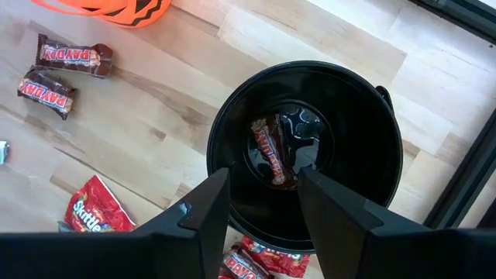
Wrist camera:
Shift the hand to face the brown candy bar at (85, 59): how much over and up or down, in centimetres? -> Left by 19.9 cm / up by 4.0 cm.
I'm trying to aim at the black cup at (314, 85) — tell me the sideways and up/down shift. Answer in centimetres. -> Right by 4.9 cm / up by 2.1 cm.
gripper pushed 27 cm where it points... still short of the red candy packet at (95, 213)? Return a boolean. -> False
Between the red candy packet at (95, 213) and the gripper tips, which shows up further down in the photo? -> The red candy packet at (95, 213).
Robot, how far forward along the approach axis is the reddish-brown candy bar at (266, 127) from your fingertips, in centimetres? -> Around 17.2 cm.
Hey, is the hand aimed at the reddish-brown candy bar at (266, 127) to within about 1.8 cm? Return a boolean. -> False
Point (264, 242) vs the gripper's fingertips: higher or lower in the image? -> Lower.
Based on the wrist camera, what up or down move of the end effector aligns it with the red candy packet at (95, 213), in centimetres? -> Down by 14.1 cm.
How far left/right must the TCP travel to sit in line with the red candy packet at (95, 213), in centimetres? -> Left by 20.0 cm.
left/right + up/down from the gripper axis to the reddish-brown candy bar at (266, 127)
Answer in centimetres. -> Right by 1.0 cm / down by 3.1 cm.
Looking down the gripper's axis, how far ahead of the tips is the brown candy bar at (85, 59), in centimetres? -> Around 20.8 cm.
